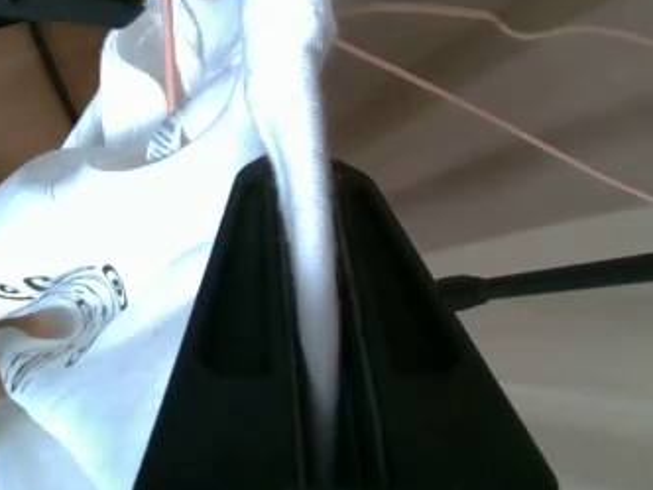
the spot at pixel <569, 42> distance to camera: 0.67m.
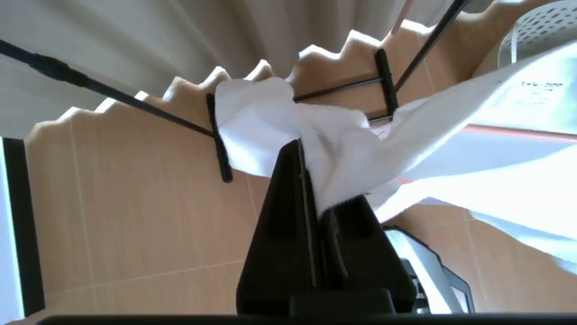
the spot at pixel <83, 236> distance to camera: 1.39m.
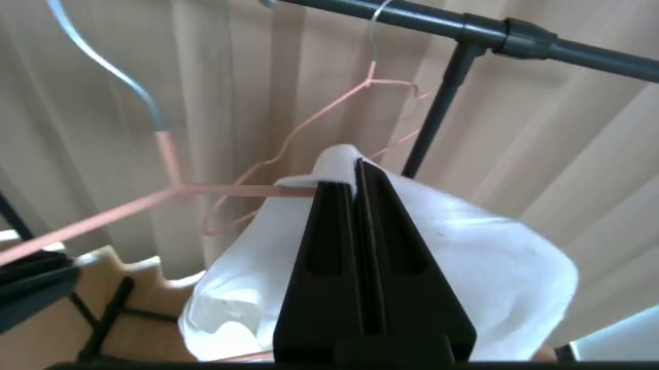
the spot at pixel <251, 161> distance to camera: 0.79m.
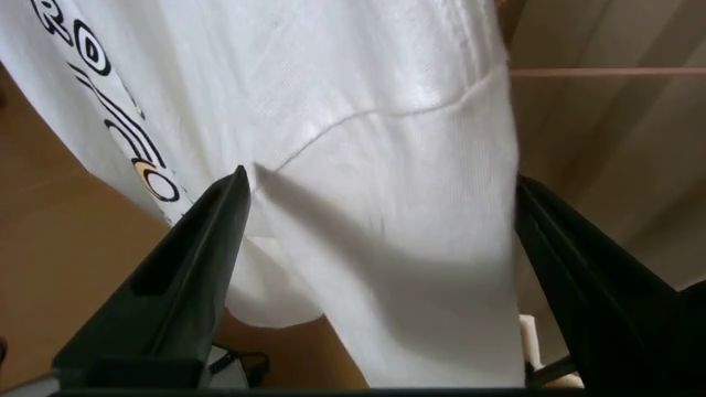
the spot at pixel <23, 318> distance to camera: 1.07m.
